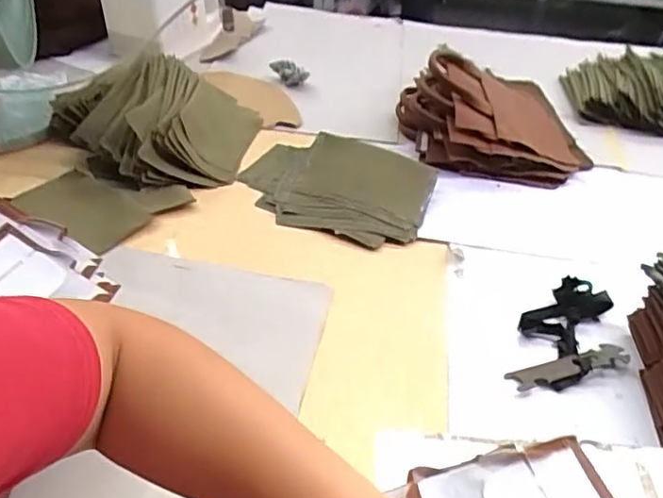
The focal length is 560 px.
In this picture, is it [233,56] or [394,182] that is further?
[233,56]

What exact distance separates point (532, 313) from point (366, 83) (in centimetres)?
67.7

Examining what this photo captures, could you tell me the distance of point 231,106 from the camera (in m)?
1.013

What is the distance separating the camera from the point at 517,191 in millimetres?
859

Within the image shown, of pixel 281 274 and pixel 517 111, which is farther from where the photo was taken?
pixel 517 111

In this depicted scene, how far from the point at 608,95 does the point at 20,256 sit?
3.123 feet

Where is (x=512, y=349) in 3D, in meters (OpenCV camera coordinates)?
(0.200, 0.111, 0.607)

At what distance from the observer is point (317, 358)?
588mm

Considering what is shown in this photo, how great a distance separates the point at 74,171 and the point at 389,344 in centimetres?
55.2

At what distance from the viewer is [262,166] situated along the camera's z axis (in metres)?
0.875

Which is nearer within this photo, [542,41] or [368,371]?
[368,371]

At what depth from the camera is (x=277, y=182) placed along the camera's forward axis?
0.846 m

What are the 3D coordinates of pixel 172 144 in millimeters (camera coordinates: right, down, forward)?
(-235, -154, 836)

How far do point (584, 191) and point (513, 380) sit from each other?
41.0cm

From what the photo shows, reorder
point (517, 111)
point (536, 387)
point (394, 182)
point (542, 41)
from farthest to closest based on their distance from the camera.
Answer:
point (542, 41) > point (517, 111) > point (394, 182) > point (536, 387)

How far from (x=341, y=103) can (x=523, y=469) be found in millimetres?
936

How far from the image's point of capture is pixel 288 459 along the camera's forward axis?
0.943ft

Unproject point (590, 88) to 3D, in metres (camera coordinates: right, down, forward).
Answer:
(0.475, -0.294, 1.015)

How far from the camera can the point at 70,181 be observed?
2.743 feet

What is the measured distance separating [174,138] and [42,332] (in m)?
0.608

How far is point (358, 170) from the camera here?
0.800 metres

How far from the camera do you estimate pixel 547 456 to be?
35.2 cm

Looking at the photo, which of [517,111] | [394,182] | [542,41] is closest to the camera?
[394,182]
